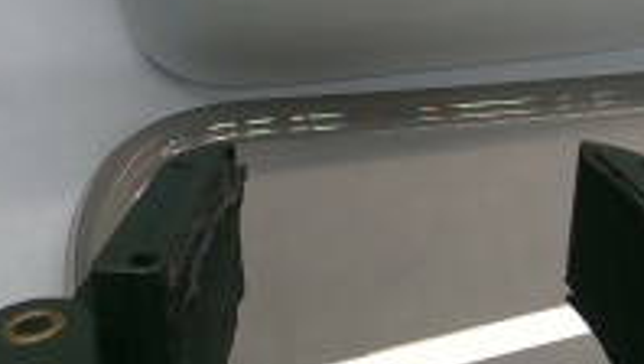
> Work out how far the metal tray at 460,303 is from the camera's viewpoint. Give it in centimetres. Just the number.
15.6
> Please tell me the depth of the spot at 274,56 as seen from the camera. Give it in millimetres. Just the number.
169
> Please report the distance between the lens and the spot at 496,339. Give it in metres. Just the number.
0.152
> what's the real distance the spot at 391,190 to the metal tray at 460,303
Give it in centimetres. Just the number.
3.2
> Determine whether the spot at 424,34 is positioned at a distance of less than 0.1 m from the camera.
no
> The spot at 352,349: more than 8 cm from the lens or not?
yes
